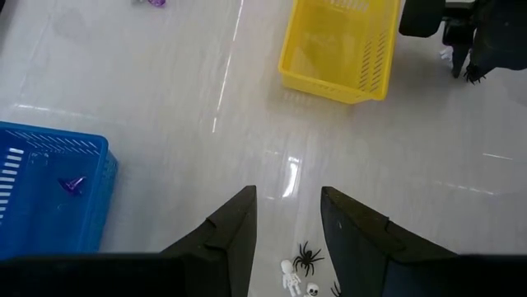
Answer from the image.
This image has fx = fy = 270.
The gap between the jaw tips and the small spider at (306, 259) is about 0.202 m.
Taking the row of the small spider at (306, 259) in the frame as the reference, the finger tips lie above it.
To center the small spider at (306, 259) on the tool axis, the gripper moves 0.033 m right and 0.150 m down.
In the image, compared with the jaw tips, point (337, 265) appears lower.
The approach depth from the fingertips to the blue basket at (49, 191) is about 0.140 m.
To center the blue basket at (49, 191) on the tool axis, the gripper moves 0.230 m left and 0.074 m down.
